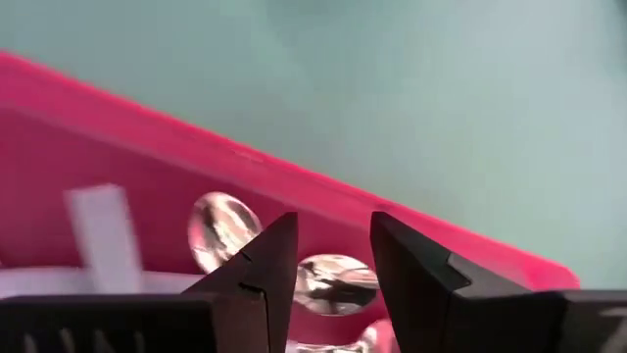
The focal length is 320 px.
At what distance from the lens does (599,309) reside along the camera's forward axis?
3.6 cm

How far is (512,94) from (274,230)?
0.655 feet

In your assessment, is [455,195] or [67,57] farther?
[455,195]

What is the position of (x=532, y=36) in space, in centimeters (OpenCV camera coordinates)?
(15.1, -9.8, 21.6)

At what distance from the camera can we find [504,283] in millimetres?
63

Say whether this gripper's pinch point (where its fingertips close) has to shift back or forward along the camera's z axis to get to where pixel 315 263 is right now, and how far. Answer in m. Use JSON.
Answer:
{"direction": "forward", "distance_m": 0.045}

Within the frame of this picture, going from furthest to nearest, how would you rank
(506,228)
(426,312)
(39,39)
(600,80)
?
(600,80), (506,228), (39,39), (426,312)

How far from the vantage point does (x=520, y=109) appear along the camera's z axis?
0.692ft

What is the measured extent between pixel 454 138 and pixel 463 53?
54mm

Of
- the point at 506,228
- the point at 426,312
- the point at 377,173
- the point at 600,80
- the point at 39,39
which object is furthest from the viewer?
the point at 600,80

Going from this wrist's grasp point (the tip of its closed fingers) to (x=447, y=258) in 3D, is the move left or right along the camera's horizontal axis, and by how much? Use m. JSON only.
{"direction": "right", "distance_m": 0.021}

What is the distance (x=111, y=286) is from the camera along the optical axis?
124 millimetres

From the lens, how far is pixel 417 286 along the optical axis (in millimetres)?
74

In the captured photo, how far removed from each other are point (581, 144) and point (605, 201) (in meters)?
0.048

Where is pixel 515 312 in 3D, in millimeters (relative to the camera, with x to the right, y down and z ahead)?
(29, 19, 45)

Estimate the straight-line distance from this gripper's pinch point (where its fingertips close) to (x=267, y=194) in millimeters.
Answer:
56

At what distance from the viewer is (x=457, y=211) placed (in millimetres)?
192

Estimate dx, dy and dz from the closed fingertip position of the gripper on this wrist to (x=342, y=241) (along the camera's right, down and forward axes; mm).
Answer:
(5, 13, 54)

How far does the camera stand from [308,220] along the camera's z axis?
0.158 meters

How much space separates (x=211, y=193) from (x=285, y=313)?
82 millimetres

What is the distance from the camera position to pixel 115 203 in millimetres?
130

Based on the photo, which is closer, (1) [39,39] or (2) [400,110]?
(1) [39,39]

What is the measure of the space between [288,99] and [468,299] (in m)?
0.126

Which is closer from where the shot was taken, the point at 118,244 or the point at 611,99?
the point at 118,244

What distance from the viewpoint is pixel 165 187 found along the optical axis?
5.53 inches

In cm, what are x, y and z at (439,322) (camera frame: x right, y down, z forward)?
(2.6, 2.9, 6.5)

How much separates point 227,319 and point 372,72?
0.164m
